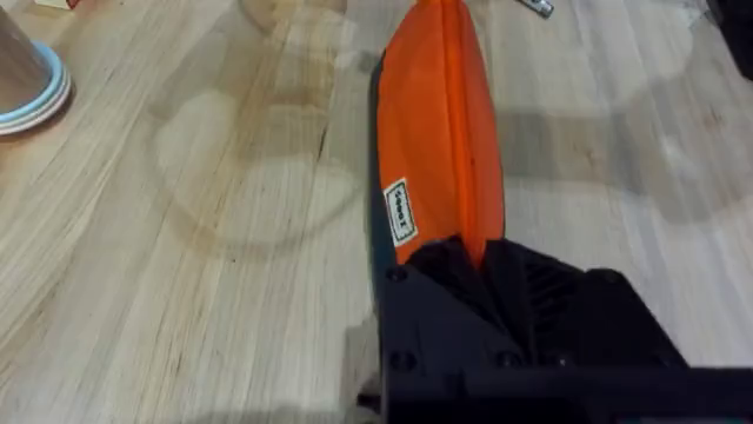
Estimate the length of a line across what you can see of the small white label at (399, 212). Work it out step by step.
Actual size ≈ 3.3 cm
Edges: (393, 183), (406, 243)
Apparent size = √((406 - 393)² + (243 - 183)²) = 61 px
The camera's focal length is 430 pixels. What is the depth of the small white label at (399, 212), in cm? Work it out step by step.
Depth = focal length · actual size / apparent size = 430 · 3.3 / 61 = 23.3 cm
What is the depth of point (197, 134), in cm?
31.3
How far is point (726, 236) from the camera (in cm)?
31.5
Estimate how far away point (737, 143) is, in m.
0.363
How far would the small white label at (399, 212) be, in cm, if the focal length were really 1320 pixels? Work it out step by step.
Depth = focal length · actual size / apparent size = 1320 · 3.3 / 61 = 71.4 cm
